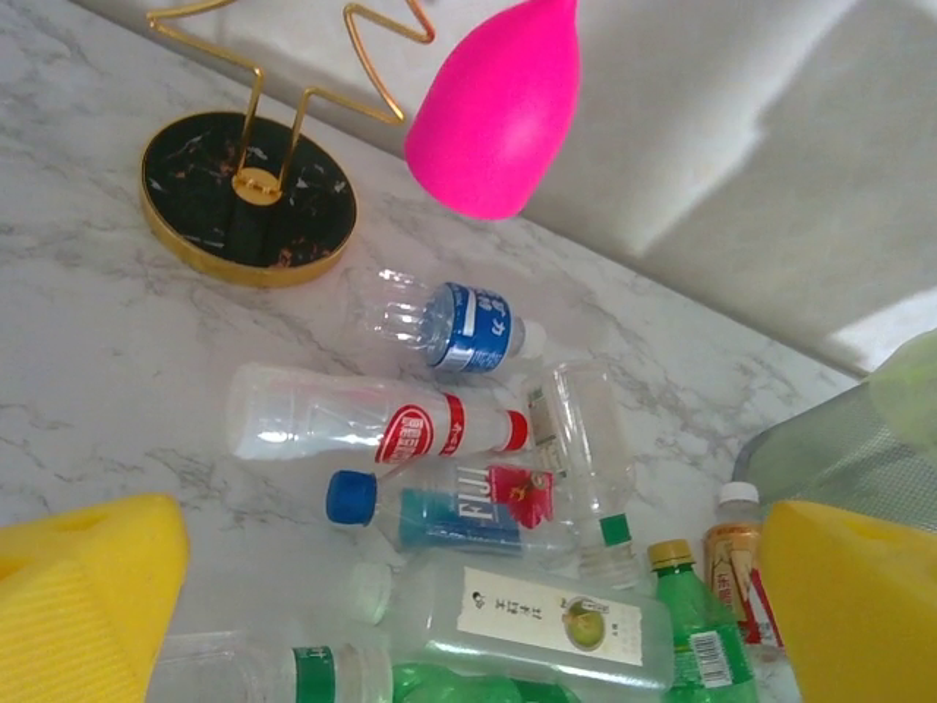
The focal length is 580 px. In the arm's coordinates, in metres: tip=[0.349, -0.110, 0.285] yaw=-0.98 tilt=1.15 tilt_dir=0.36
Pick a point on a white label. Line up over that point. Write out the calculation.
White label: at (513, 623)
Where the gripper would land: (233, 649)
Error right in the image ~ 0.138 m
Error up in the image ~ 0.017 m
Image right, in the arm's axes = (cos(yaw), sin(yaw)) = (cos(-0.98), sin(-0.98)) = (0.557, -0.830)
Image up, in the arm's axes = (-sin(yaw), cos(yaw)) = (0.830, 0.557)
Move = error right * image right + error up * image up = 0.138 * (0.557, -0.830) + 0.017 * (0.830, 0.557) = (0.091, -0.105) m
New position = tip + move = (0.349, -0.110) + (0.091, -0.105) = (0.440, -0.215) m
Distance to move = sqrt(0.091**2 + (-0.105)**2) = 0.139 m
Lined up before moving (within 0.02 m)? 0.139 >= 0.02, so no
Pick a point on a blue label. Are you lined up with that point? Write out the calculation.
Blue label: at (461, 327)
Where the gripper would land: (233, 649)
Error right in the image ~ 0.098 m
Error up in the image ~ 0.202 m
Image right, in the arm's axes = (cos(yaw), sin(yaw)) = (cos(-0.98), sin(-0.98)) = (0.557, -0.830)
Image up, in the arm's axes = (-sin(yaw), cos(yaw)) = (0.830, 0.557)
Move = error right * image right + error up * image up = 0.098 * (0.557, -0.830) + 0.202 * (0.830, 0.557) = (0.222, 0.031) m
New position = tip + move = (0.349, -0.110) + (0.222, 0.031) = (0.571, -0.079) m
Distance to move = sqrt(0.222**2 + 0.031**2) = 0.224 m
Lined up (within 0.02 m)? 0.224 >= 0.02, so no
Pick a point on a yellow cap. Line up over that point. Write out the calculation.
Yellow cap: at (671, 554)
Where the gripper would land: (233, 649)
Error right in the image ~ 0.281 m
Error up in the image ~ 0.075 m
Image right, in the arm's axes = (cos(yaw), sin(yaw)) = (cos(-0.98), sin(-0.98)) = (0.557, -0.830)
Image up, in the arm's axes = (-sin(yaw), cos(yaw)) = (0.830, 0.557)
Move = error right * image right + error up * image up = 0.281 * (0.557, -0.830) + 0.075 * (0.830, 0.557) = (0.219, -0.191) m
New position = tip + move = (0.349, -0.110) + (0.219, -0.191) = (0.568, -0.301) m
Distance to move = sqrt(0.219**2 + (-0.191)**2) = 0.291 m
Lined up before moving (within 0.02 m)? 0.291 >= 0.02, so no
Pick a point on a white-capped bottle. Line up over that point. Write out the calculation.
White-capped bottle: at (732, 549)
Where the gripper would land: (233, 649)
Error right in the image ~ 0.343 m
Error up in the image ~ 0.084 m
Image right, in the arm's axes = (cos(yaw), sin(yaw)) = (cos(-0.98), sin(-0.98)) = (0.557, -0.830)
Image up, in the arm's axes = (-sin(yaw), cos(yaw)) = (0.830, 0.557)
Move = error right * image right + error up * image up = 0.343 * (0.557, -0.830) + 0.084 * (0.830, 0.557) = (0.261, -0.238) m
New position = tip + move = (0.349, -0.110) + (0.261, -0.238) = (0.610, -0.348) m
Distance to move = sqrt(0.261**2 + (-0.238)**2) = 0.353 m
Lined up before moving (within 0.02 m)? 0.353 >= 0.02, so no
